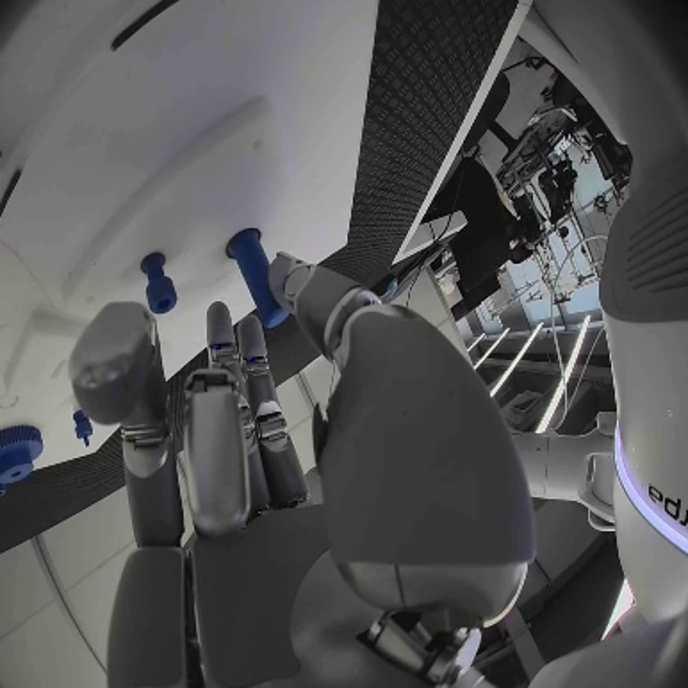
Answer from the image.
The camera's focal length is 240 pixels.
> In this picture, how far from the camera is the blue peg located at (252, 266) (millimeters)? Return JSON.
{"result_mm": 112}
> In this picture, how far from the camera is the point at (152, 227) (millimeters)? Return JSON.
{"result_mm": 74}
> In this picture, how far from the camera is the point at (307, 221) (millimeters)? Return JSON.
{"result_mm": 159}
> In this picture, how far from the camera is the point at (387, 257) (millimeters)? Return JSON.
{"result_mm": 408}
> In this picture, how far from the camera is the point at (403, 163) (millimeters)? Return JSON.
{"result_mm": 178}
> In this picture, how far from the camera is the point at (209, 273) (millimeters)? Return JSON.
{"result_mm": 127}
